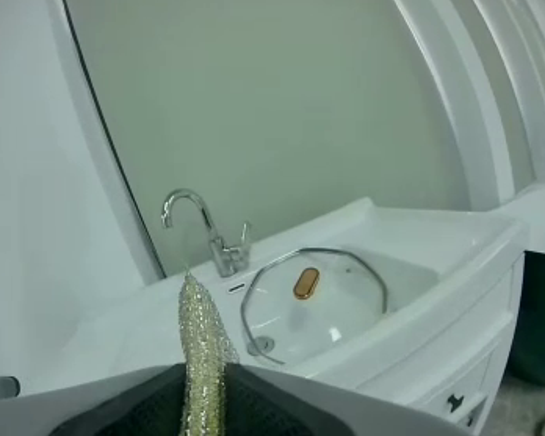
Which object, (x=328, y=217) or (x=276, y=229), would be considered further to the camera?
(x=276, y=229)

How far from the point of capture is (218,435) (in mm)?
71

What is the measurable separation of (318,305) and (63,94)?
3.228 feet

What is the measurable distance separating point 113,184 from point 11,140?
0.404m

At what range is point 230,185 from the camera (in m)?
0.833

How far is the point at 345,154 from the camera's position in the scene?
95.4cm

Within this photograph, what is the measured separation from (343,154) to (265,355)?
2.562 feet

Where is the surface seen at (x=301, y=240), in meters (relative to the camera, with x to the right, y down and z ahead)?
(0.088, 0.067, 0.727)

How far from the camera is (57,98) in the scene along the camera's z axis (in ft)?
1.691

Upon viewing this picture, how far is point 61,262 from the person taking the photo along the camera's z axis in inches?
21.08

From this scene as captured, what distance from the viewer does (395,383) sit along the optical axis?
265mm

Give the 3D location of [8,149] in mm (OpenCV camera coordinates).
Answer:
(-835, -268, 467)

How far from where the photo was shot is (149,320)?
20.15 inches

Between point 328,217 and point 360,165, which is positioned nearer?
point 328,217

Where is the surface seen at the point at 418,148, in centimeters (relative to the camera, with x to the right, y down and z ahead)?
(68.2, -32.5, 106.6)

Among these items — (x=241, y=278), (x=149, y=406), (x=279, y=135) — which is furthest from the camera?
(x=279, y=135)

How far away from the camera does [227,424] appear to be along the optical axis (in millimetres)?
78

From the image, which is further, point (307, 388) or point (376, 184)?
point (376, 184)

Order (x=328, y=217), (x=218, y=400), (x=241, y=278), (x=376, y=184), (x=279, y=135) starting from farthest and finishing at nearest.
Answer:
1. (x=376, y=184)
2. (x=279, y=135)
3. (x=328, y=217)
4. (x=241, y=278)
5. (x=218, y=400)

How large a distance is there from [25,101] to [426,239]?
1.190 metres

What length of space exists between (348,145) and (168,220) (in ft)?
2.520

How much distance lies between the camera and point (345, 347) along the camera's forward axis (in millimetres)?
247

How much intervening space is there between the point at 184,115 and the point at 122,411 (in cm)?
89.1
